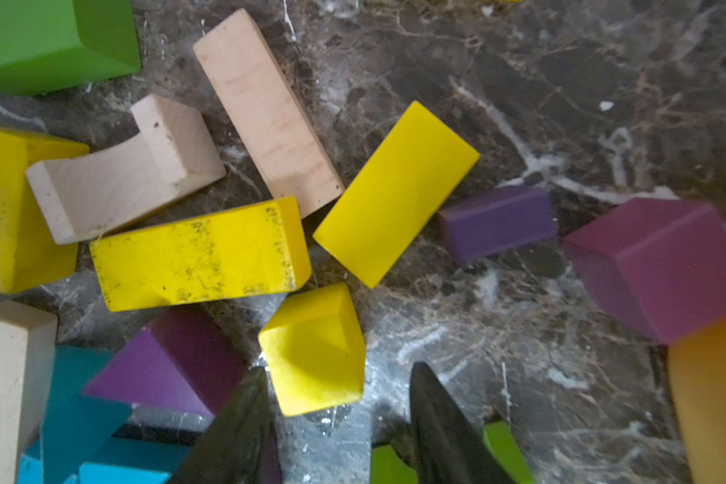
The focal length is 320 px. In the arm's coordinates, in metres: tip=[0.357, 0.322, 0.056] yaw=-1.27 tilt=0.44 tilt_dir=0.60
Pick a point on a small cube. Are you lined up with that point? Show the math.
Small cube: at (313, 348)
Where the gripper would land: (344, 361)
Offset right in the picture ~ -0.010 m
Offset up in the picture ~ 0.004 m
Picture right, in the arm's axes = (cos(yaw), sin(yaw)) = (cos(-1.27), sin(-1.27)) = (0.296, -0.955)
Picture up, in the arm's axes = (-sin(yaw), cos(yaw)) = (0.955, 0.296)
Move = offset right * picture right + offset up * picture up = -0.010 * (0.296, -0.955) + 0.004 * (0.955, 0.296) = (0.001, 0.011) m
New position = tip + move = (0.357, 0.322) + (0.001, 0.011) = (0.358, 0.333) m
Distance to move = sqrt(0.001**2 + 0.011**2) = 0.011 m
Lined up (within 0.02 m)? 0.011 < 0.02, so yes
